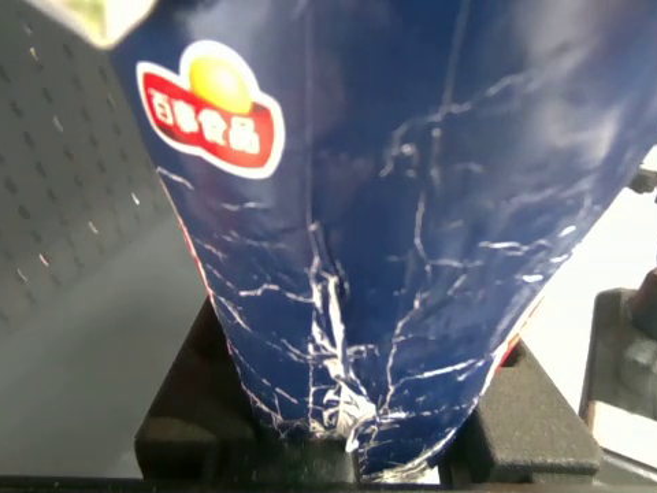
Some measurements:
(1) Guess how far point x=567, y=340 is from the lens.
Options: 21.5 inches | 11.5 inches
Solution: 21.5 inches
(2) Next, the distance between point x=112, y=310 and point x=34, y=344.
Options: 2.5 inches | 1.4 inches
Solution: 2.5 inches
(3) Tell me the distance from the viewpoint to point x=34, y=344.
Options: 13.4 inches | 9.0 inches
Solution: 13.4 inches
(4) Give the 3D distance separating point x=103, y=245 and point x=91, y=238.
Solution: 0.6 inches
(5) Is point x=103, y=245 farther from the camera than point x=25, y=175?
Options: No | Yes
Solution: Yes
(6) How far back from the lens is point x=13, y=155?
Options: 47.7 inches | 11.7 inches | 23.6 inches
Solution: 11.7 inches
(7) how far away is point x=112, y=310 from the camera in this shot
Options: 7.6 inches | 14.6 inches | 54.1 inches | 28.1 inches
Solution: 14.6 inches
